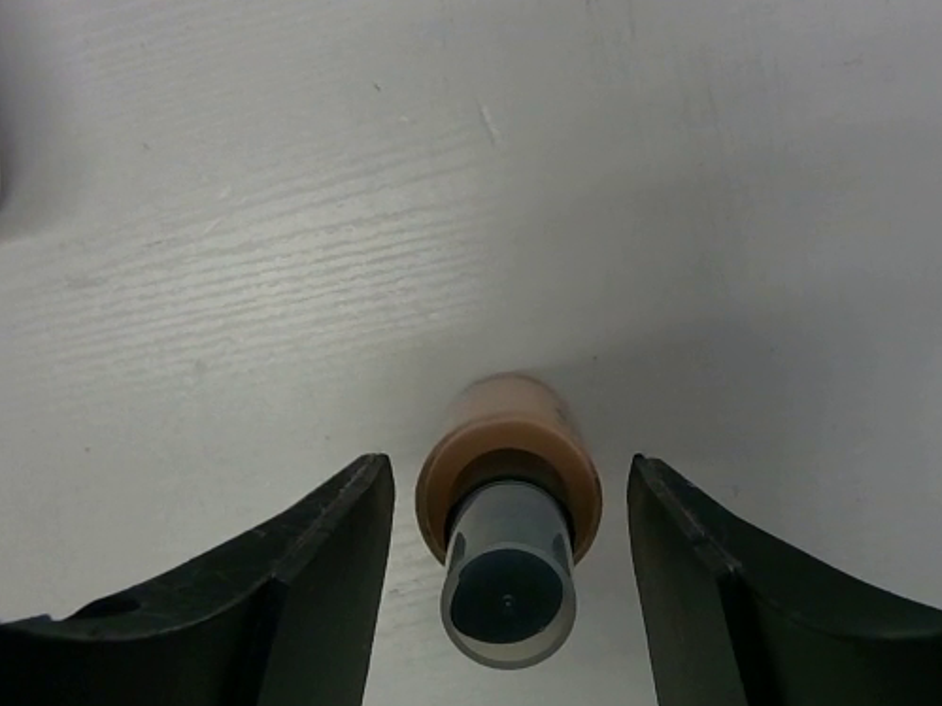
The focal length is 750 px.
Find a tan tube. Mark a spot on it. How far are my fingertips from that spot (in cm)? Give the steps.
Where the fingertips would meet: pixel (507, 473), depth: about 14.9 cm
Tan tube: pixel (510, 429), depth: about 13.5 cm
Ahead = object depth - fingertip depth = 13.5 - 14.9 = -1.4 cm
Right of the fingertips: about 0.1 cm
Down from the fingertips: about -1.0 cm
Straight-line distance = sqrt(ahead^2 + right^2 + down^2) = sqrt((-1.4)^2 + 0.1^2 + (-1.0)^2) = 1.7 cm
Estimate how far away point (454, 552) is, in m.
0.112
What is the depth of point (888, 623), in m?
0.065
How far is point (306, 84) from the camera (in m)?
0.181
